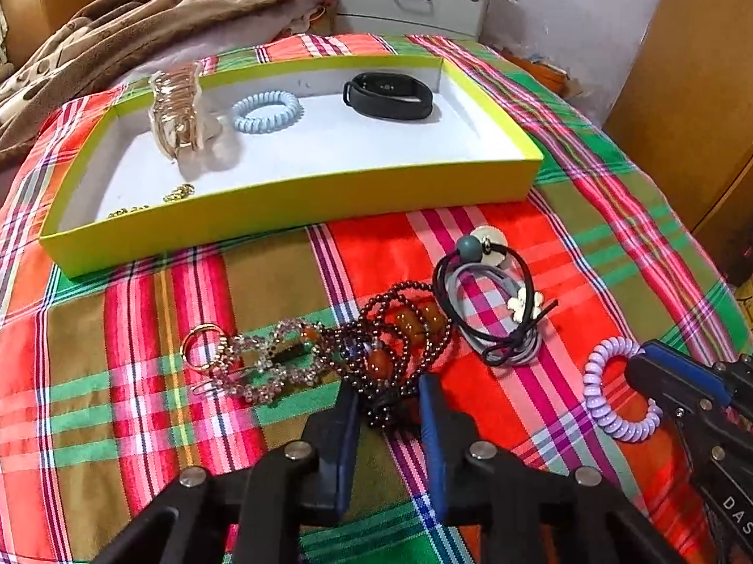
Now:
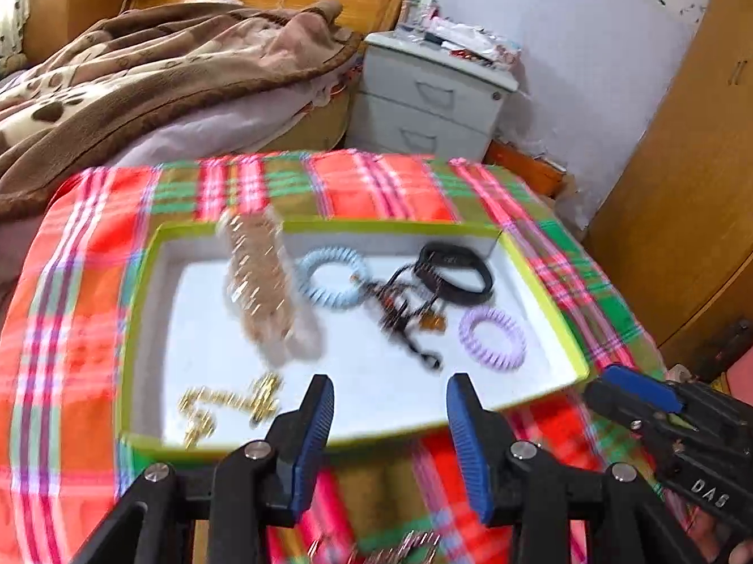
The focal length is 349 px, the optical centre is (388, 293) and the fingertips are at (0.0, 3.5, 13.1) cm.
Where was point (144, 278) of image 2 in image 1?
[94, 142]
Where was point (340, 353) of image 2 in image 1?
[258, 158]
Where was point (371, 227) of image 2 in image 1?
[302, 67]
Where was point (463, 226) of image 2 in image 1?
[398, 57]
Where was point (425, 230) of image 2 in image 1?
[358, 63]
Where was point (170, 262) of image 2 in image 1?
[123, 134]
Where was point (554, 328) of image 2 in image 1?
[499, 123]
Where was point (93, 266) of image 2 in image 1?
[62, 160]
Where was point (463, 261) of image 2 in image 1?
[402, 88]
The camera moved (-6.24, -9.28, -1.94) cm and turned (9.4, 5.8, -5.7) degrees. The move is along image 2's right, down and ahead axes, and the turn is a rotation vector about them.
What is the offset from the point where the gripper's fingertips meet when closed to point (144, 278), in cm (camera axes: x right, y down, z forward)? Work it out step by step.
Same point in image 1: (94, 142)
Lens distortion: too large to triangulate
Estimated depth ≈ 17.3 cm
Right of the camera ≈ -14.7 cm
Down from the camera ≈ -0.9 cm
From the fingertips = (right, down, depth) - fingertips = (-14.7, -0.9, 17.3) - (0.0, 3.5, 13.1) = (-14.7, -4.4, 4.2) cm
Would closing now pinch that exact spot? no
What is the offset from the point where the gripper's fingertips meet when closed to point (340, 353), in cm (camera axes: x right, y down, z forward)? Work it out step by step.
Same point in image 1: (258, 158)
Lens distortion: too large to triangulate
Estimated depth ≈ 20.9 cm
Right of the camera = (x - centre x) × depth / focal length = (340 - 388) × 20.9 / 349 = -2.9 cm
Down from the camera = (y - centre y) × depth / focal length = (353 - 293) × 20.9 / 349 = 3.6 cm
From the fingertips = (right, down, depth) - fingertips = (-2.9, 3.6, 20.9) - (0.0, 3.5, 13.1) = (-2.9, 0.1, 7.8) cm
Would closing now pinch that exact spot? no
